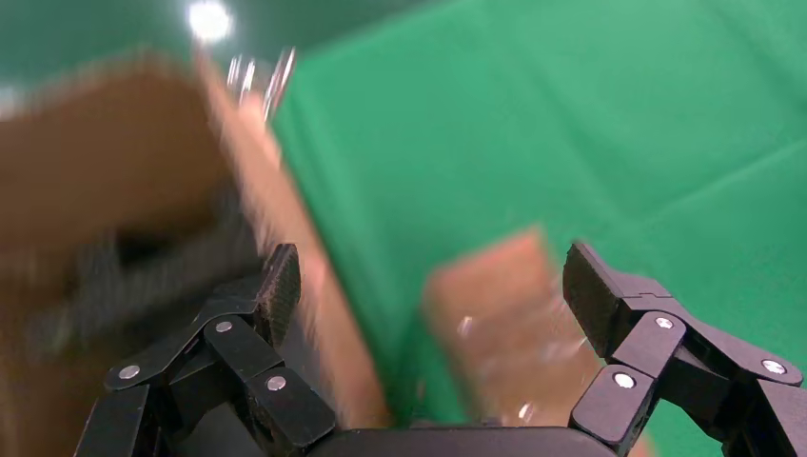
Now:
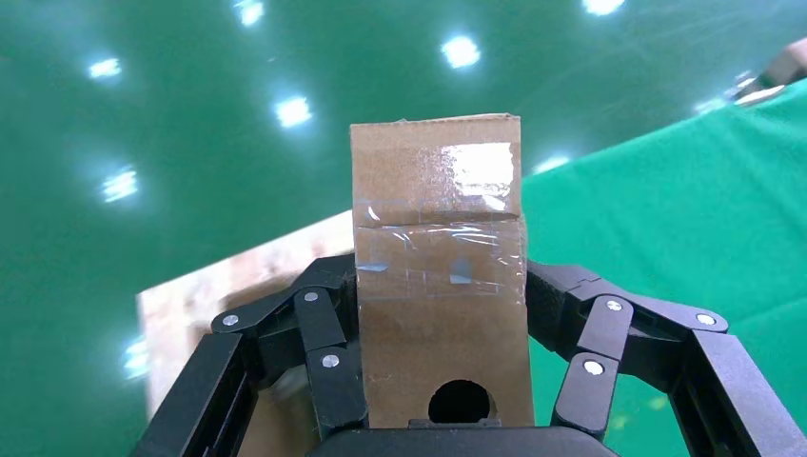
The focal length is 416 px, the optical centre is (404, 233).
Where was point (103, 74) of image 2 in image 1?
out of view
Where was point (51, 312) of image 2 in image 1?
out of view
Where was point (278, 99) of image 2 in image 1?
out of view
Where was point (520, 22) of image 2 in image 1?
out of view
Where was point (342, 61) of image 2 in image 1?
out of view
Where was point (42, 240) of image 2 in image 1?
out of view
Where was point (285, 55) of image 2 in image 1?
out of view
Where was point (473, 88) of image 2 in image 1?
out of view
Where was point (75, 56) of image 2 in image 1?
out of view
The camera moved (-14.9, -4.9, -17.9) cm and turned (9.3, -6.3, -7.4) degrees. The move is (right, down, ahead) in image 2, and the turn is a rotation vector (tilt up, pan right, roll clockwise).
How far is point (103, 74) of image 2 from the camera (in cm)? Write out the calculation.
Match in image 1: out of view, so can't triangulate
Depth ≈ 76.0 cm
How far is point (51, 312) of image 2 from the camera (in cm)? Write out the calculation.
Match in image 1: out of view, so can't triangulate
Depth ≈ 63.2 cm
